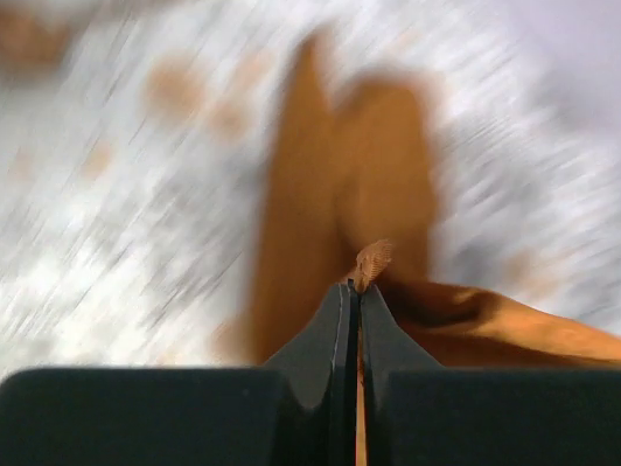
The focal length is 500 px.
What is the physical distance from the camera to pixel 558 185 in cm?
49.5

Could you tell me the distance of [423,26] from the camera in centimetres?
41.3

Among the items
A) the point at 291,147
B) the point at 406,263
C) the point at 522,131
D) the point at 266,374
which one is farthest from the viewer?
the point at 522,131

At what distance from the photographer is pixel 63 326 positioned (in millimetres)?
325

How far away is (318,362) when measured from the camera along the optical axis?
0.086 meters

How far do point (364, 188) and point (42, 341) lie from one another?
0.242m

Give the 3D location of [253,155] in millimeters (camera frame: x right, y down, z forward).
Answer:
(-39, -55, 364)

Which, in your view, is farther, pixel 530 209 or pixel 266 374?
pixel 530 209

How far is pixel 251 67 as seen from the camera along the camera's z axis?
1.176 feet

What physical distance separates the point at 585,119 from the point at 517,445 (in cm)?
56.8

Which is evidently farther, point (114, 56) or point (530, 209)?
point (530, 209)

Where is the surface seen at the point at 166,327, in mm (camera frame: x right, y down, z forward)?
(-96, 64, 350)

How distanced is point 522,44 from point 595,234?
224 mm

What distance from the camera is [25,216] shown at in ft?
1.025

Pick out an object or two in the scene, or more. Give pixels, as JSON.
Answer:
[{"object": "napkin", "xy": [521, 326]}]

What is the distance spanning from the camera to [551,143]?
0.486m

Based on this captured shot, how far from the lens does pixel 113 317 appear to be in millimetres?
336

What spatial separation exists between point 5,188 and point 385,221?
26.0 centimetres
